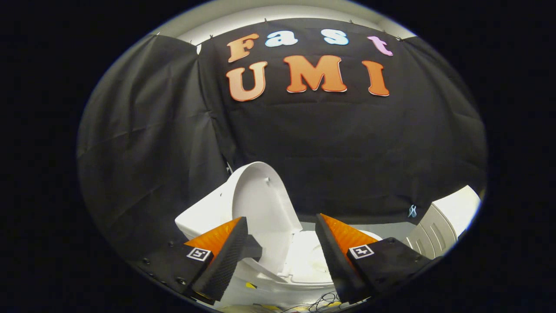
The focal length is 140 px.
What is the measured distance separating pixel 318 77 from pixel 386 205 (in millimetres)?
1322

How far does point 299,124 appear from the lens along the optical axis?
0.95m

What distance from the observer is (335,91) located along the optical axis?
0.81m

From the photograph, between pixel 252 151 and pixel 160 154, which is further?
pixel 252 151

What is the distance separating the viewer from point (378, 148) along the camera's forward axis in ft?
2.79

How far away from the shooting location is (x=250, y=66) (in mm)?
874

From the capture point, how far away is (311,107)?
890 millimetres

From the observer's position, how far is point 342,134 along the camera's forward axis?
897mm

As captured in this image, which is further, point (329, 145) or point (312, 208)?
point (312, 208)

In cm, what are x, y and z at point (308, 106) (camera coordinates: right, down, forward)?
(17.7, -43.5, 89.3)

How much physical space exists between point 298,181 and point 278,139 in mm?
407

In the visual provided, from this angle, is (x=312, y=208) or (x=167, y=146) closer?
(x=167, y=146)

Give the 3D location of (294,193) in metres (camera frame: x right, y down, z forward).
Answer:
(0.103, 0.300, 1.182)

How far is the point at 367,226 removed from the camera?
1.02 metres

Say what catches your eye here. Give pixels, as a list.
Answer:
- white toilet (204, 213)

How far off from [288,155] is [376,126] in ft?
2.31

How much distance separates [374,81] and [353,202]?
112.4 centimetres

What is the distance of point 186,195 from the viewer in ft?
2.91
